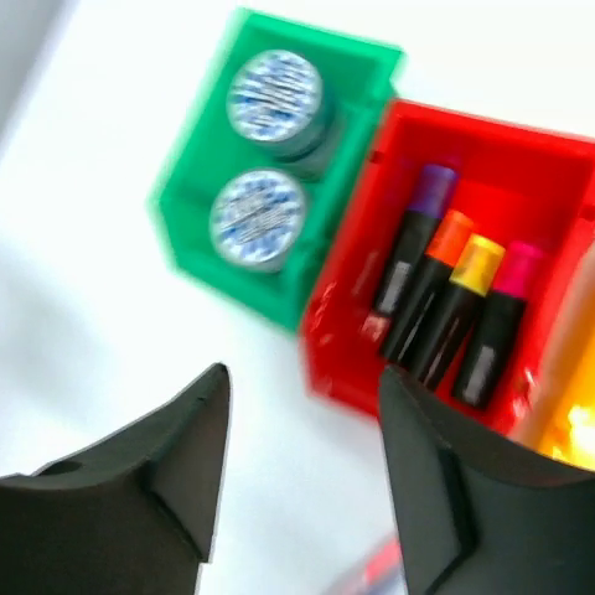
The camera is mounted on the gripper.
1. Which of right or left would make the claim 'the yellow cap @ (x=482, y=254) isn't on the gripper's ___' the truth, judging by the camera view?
Left
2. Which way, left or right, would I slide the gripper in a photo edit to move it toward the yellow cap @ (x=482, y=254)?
Right
